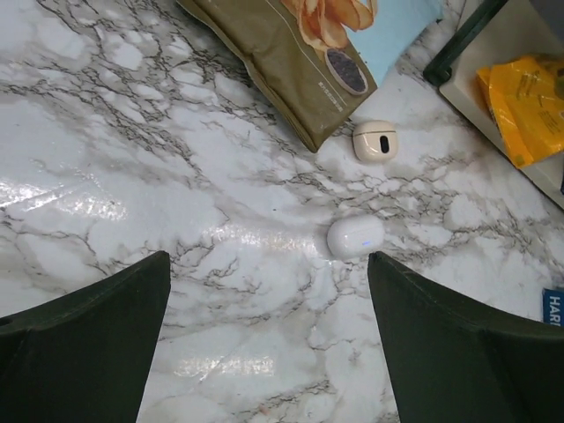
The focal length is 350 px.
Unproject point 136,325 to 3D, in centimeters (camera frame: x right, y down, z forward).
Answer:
(-4.8, 3.6, 11.2)

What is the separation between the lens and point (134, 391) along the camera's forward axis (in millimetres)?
111

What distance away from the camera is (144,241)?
0.885 ft

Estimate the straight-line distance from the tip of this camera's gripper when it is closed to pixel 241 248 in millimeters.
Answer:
160

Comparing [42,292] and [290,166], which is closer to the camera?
[42,292]

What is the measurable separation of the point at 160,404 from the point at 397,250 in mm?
279

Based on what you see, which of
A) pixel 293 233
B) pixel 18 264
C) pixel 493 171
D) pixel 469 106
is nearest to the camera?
pixel 18 264

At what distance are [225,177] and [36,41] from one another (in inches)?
6.58

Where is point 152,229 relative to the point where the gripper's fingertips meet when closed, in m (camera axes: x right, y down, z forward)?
(-0.098, -0.008, 0.124)

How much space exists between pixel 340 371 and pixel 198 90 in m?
0.299

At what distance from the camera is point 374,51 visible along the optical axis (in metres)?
0.334

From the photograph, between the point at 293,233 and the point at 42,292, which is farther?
the point at 293,233

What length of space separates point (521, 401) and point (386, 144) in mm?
331

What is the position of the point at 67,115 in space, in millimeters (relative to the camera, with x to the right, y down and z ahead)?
(-160, -74, 252)

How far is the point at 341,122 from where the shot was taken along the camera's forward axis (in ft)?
1.070

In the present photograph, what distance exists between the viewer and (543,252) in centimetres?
53.3

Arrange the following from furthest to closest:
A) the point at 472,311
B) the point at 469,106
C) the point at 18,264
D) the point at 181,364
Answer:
the point at 469,106 > the point at 181,364 > the point at 18,264 > the point at 472,311

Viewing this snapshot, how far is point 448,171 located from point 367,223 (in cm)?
17.5

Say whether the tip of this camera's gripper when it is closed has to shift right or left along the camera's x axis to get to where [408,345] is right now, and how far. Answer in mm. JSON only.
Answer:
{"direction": "right", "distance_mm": 44}

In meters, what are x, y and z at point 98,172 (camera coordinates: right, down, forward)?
(-0.140, -0.033, 0.259)

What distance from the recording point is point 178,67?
29.3 centimetres

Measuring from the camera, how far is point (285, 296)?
32.2cm

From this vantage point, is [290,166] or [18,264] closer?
[18,264]

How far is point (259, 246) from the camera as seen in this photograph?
1.030ft

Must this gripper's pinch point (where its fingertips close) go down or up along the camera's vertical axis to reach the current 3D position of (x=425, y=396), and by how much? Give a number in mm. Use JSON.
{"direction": "down", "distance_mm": 29}

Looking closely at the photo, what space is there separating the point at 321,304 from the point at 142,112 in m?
0.236

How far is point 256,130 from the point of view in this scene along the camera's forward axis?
1.058 feet
